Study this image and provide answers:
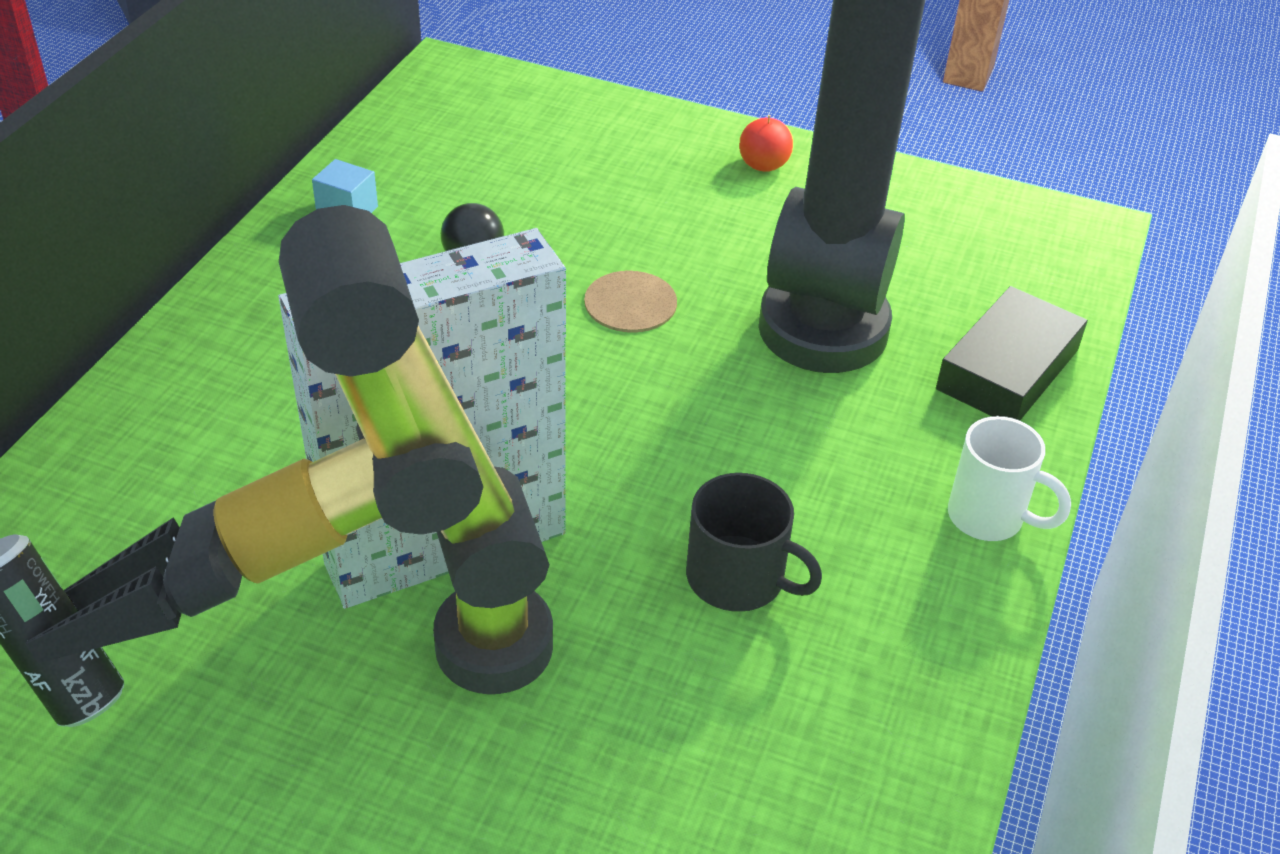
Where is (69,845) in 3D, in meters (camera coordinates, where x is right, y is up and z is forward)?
(-0.411, -0.301, 1.070)

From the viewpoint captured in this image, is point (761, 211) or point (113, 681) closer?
point (113, 681)

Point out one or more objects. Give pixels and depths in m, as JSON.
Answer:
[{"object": "block", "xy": [345, 187], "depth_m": 1.579}, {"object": "box", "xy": [1011, 355], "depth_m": 1.432}]

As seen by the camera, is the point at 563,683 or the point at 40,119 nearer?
the point at 563,683

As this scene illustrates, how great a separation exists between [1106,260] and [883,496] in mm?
460

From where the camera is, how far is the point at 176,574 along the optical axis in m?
0.978

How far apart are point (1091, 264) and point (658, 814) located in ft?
2.731

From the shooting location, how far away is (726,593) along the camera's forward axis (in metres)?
1.232

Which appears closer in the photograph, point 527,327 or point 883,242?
point 527,327

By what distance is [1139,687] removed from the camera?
4.184 feet

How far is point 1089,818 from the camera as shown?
1.348 metres

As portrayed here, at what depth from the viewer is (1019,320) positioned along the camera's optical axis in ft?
4.826

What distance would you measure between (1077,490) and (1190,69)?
6.914 ft

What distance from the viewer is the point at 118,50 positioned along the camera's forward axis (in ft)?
4.458

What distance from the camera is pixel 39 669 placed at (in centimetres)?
101.6

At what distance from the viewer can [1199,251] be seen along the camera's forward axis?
268.8 centimetres

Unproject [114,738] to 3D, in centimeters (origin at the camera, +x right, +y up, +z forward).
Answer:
(-40.2, -23.8, 113.6)

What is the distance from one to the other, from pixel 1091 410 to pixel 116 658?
915mm
